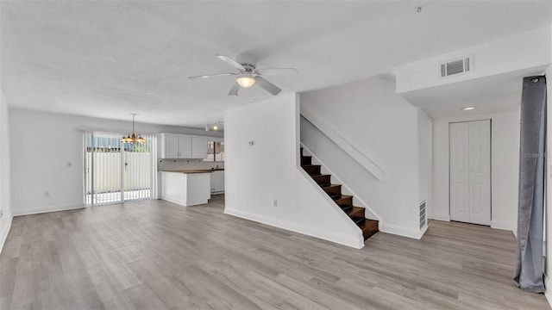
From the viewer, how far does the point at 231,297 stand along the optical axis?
2.24m

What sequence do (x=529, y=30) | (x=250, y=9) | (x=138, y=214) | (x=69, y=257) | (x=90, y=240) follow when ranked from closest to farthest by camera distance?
(x=250, y=9) → (x=529, y=30) → (x=69, y=257) → (x=90, y=240) → (x=138, y=214)

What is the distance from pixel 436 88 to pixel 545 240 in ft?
6.08

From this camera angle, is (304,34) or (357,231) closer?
(304,34)

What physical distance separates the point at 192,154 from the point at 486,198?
7.86m

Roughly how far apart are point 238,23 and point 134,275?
282 centimetres

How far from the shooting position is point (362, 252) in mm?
3248

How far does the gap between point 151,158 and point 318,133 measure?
5.53 metres

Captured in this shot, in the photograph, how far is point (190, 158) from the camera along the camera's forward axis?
8336 millimetres

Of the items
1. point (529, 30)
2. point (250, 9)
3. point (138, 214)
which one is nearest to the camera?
point (250, 9)

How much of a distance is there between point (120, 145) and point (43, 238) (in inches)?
145

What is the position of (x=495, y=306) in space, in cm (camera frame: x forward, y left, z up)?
(208, -190, -132)

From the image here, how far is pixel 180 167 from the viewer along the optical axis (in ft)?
27.7

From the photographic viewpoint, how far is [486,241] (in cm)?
362

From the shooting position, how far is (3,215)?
3928mm

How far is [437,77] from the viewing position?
2.75 meters

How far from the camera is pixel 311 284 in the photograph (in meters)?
2.45

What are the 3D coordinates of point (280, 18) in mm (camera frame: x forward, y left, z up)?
(1996, -39, 1135)

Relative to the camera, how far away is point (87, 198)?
6.49m

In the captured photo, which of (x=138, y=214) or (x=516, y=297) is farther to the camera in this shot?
(x=138, y=214)

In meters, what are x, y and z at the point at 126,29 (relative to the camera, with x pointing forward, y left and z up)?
(2.14, 1.33, 1.12)

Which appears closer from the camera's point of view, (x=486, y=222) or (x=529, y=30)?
(x=529, y=30)

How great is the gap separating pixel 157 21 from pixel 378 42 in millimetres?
2069
